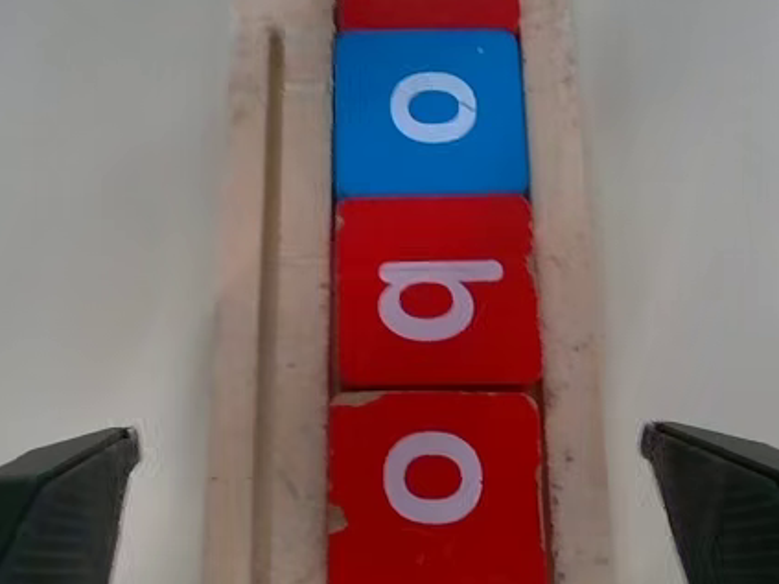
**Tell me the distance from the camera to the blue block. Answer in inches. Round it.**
5

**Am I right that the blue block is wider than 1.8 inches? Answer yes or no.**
No

